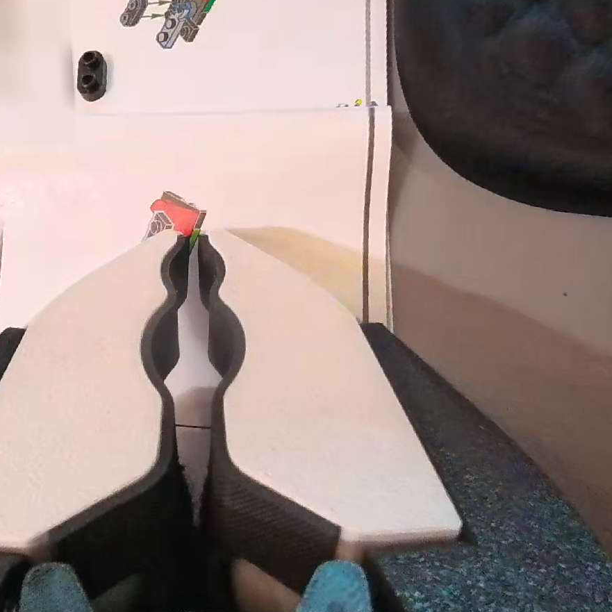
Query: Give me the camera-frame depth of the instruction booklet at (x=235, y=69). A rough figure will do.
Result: About 159 millimetres.
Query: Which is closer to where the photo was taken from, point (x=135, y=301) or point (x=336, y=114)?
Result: Looks like point (x=135, y=301).
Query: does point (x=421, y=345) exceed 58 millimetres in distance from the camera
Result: Yes.
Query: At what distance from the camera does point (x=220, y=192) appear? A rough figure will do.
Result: Close to 148 millimetres.
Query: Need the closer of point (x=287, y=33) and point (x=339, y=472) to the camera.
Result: Point (x=339, y=472) is in front.
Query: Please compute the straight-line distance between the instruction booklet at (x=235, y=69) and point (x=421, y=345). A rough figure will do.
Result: They're about 93 millimetres apart.
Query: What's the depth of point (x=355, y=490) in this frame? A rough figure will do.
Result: I'd estimate 73 millimetres.
